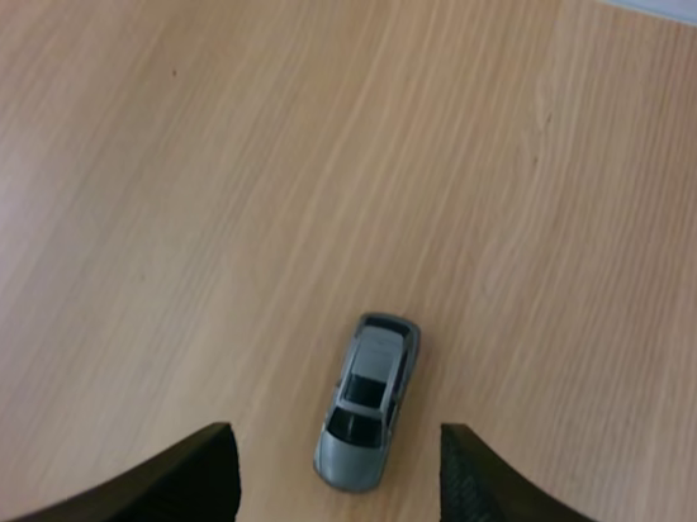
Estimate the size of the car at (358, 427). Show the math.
Physical size ~ 6.7 cm
Opposite edges: (340, 489), (392, 316)
Size in the image = sqrt((392 - 340)**2 + (489 - 316)**2) = 181 px
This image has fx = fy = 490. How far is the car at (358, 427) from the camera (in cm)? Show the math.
Distance = focal length * physical size / size in the image = 490 * 6.7 / 181 = 18.1 cm
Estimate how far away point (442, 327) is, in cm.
20.4
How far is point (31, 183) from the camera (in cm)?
22.4
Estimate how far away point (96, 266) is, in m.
0.213
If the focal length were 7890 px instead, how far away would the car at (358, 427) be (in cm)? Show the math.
Distance = focal length * physical size / size in the image = 7890 * 6.7 / 181 = 292.1 cm
